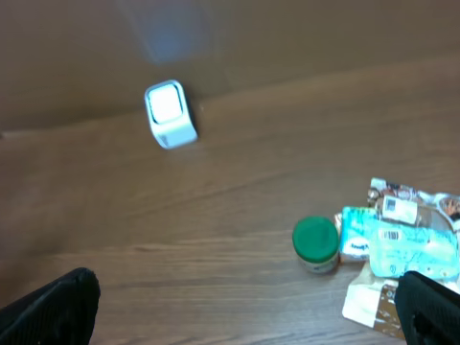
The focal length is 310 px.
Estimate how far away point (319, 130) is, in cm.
64.1
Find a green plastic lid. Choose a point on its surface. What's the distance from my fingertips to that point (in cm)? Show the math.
Where the fingertips would meet: at (248, 285), depth ≈ 9.5 cm
Green plastic lid: at (314, 234), depth ≈ 44.7 cm
Forward = object depth − fingertip depth = 44.7 − 9.5 = 35.2 cm
Right of the fingertips ≈ 9.4 cm
Down from the fingertips ≈ 5.6 cm
Distance = √(forward² + right² + down²) = √(35.2² + 9.4² + 5.6²) = 36.9 cm
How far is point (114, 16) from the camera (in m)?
0.613
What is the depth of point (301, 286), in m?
0.496
